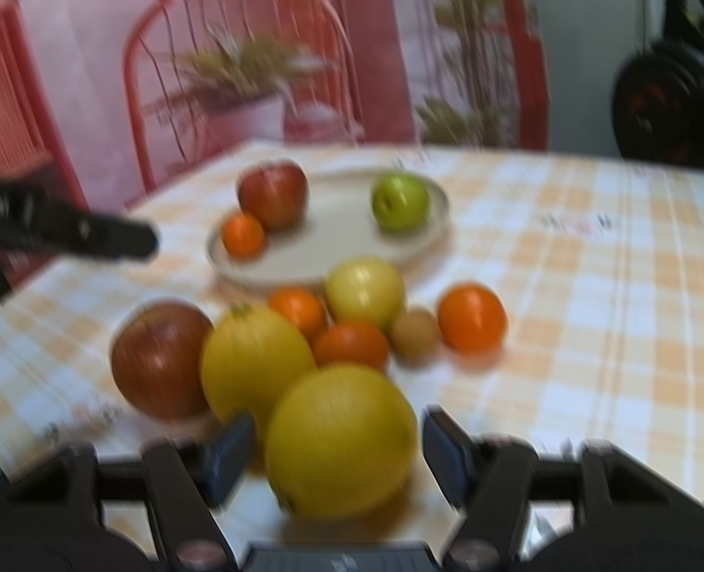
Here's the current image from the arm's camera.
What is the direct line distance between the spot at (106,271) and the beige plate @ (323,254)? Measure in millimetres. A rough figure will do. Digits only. 240
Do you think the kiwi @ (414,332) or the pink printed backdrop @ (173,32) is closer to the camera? kiwi
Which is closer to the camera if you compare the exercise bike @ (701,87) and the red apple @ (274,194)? red apple
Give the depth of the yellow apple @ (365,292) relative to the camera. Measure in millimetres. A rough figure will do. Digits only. 248
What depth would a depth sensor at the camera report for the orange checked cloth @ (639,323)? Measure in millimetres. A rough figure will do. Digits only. 232
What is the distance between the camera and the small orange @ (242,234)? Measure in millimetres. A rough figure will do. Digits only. 358
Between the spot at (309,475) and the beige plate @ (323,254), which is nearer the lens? spot at (309,475)
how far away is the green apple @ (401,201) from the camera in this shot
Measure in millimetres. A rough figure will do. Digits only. 339
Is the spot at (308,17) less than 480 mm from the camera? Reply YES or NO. NO
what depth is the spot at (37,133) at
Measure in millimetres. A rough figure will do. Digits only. 610
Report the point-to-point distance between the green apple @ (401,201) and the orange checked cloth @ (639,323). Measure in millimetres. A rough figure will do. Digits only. 188
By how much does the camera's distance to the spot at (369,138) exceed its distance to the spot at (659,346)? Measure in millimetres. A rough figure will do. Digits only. 679
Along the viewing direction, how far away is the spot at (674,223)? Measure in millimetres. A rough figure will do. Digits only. 314
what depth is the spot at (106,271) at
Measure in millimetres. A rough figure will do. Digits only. 429
